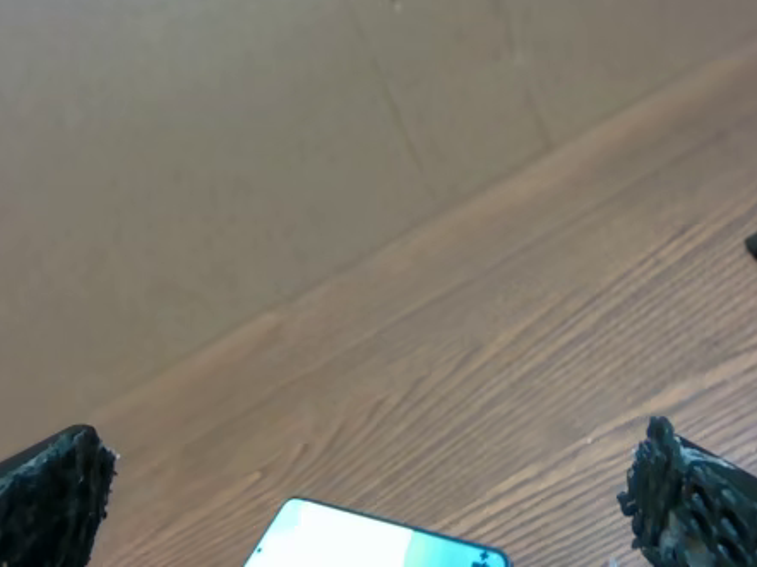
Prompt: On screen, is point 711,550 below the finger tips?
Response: yes

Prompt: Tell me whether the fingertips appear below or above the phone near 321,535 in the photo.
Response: above

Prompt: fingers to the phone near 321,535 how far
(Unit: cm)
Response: 25.8

